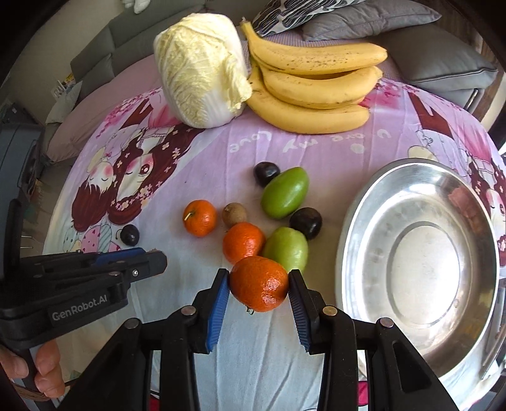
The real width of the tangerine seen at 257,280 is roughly 35 millimetres.
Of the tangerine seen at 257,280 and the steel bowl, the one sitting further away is the steel bowl.
